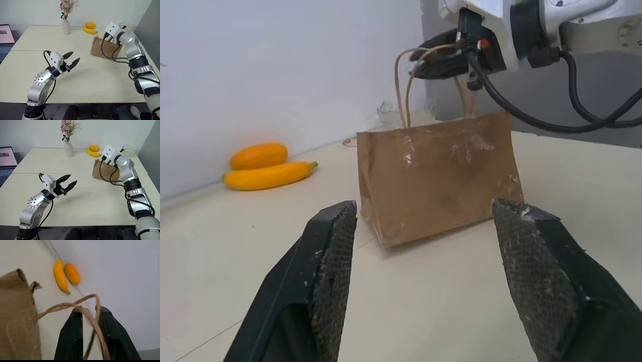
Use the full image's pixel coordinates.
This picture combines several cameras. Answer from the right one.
0.3 metres of clearance, enough for the bag at <438, 177>?
yep
So how long's the bag at <438, 177> in metres? No need to be exact.
~0.20 metres
What is the distance between the camera and the bag at <438, 177> in metres? No need to be exact.
~0.34 metres
